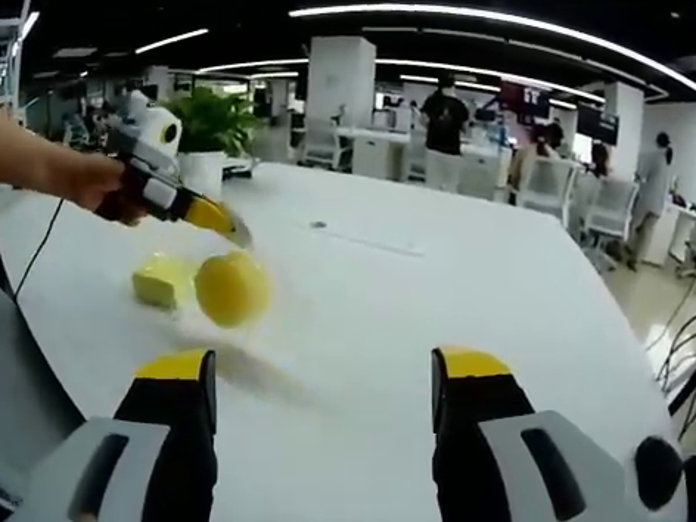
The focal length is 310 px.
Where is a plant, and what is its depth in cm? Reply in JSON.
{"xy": [217, 121], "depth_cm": 85.0}
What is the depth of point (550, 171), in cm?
195.9
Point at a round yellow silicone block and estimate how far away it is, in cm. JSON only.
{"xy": [233, 288], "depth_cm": 28.1}
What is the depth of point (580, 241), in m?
2.217
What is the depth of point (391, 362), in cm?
32.5
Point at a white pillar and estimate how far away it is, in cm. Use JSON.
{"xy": [341, 84], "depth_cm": 540.7}
